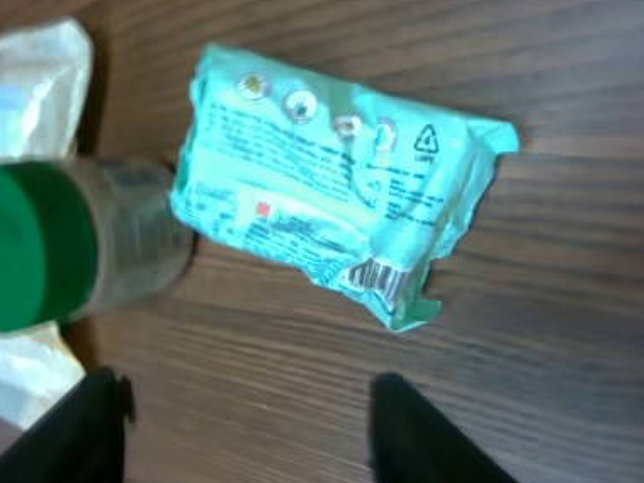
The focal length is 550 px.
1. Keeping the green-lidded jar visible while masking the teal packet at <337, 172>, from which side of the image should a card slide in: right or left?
right
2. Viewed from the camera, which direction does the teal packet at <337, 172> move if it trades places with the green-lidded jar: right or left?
left
